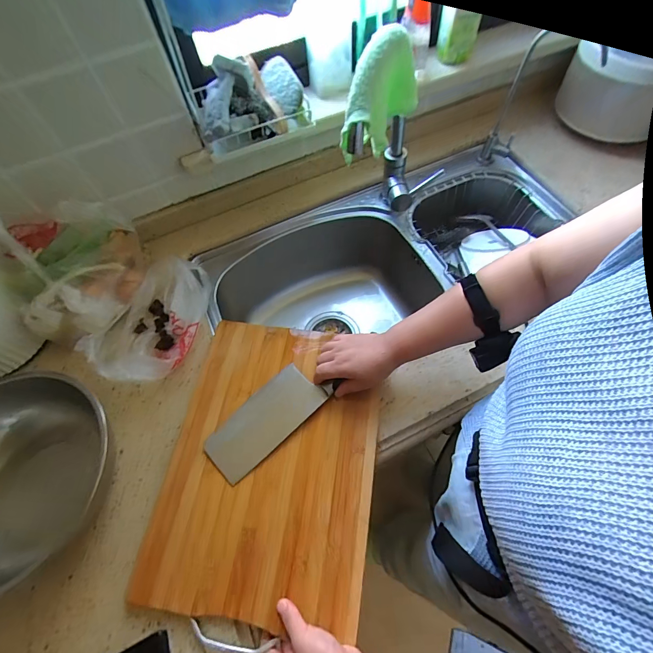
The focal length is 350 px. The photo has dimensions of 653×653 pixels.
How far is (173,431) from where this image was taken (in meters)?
0.55

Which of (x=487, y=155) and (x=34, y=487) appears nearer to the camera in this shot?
(x=34, y=487)

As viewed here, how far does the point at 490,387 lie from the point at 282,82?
2.077 ft

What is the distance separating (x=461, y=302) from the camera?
439 millimetres

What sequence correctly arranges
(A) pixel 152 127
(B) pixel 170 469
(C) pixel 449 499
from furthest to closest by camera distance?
(A) pixel 152 127, (B) pixel 170 469, (C) pixel 449 499

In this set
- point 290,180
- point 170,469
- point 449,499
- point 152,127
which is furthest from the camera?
point 290,180

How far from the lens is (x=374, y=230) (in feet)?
2.56

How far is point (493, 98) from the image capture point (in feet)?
2.69

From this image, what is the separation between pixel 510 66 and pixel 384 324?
25.28 inches

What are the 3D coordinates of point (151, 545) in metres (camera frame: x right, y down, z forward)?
(-0.232, 0.290, 0.466)

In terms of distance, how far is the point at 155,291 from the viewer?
0.65m

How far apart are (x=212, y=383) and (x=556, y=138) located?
0.86 m

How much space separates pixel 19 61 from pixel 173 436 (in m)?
0.55

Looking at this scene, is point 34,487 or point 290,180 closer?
point 34,487

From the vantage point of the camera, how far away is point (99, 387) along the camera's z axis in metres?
0.58

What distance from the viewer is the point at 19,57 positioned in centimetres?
45.9

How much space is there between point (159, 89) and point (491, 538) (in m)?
0.74

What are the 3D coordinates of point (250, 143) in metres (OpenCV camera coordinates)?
(-0.137, -0.330, 0.632)

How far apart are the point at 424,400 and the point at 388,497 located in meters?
0.62

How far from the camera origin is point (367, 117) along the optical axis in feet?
1.50

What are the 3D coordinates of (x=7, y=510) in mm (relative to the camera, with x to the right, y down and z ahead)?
(-467, 270, 514)

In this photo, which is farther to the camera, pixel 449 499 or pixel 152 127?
pixel 152 127

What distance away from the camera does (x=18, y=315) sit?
57.6 cm
